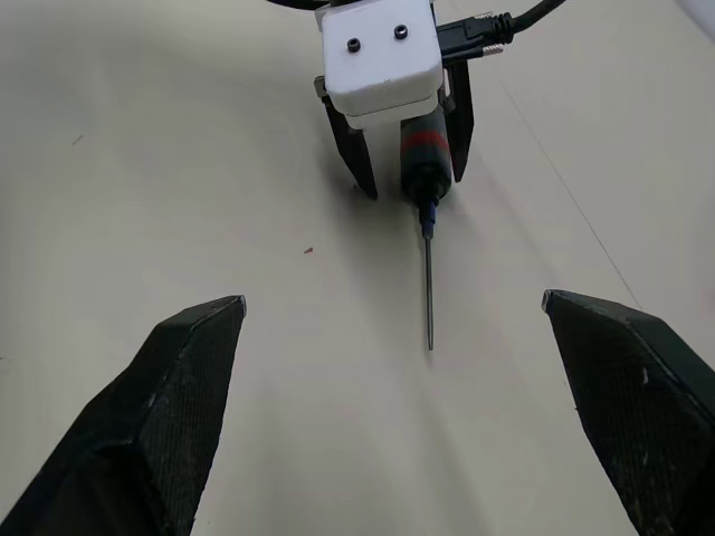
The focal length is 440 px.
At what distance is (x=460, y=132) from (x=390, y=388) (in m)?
0.154

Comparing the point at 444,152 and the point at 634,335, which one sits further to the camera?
the point at 444,152

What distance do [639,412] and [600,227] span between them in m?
0.314

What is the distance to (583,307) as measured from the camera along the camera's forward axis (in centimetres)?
8.6

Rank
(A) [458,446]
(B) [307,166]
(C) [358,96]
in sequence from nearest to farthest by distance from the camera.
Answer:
(C) [358,96] → (A) [458,446] → (B) [307,166]

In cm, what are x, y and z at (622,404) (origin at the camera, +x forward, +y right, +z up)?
(7.2, 4.5, -2.3)

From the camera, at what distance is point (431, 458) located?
0.221 meters

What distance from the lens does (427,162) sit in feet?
0.916

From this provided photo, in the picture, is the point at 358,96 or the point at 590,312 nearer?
the point at 590,312

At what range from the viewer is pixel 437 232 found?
0.956 ft

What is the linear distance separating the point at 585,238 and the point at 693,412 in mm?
301

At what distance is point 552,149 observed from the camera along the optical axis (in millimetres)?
371

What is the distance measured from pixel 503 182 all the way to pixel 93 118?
0.935 ft

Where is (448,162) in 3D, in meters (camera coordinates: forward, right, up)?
(0.284, 0.062, 0.068)

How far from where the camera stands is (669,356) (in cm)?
6.6

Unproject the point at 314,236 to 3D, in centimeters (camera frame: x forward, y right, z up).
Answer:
(26.8, -2.3, 1.9)

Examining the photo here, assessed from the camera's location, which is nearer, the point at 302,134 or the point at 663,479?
the point at 663,479

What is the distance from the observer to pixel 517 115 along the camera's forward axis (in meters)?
0.380

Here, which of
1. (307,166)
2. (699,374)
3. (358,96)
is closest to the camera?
(699,374)

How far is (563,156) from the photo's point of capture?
37.1 centimetres

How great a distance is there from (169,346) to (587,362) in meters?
0.075

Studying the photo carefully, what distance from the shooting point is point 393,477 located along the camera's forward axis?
0.690 ft

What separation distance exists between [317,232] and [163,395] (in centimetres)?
21.2
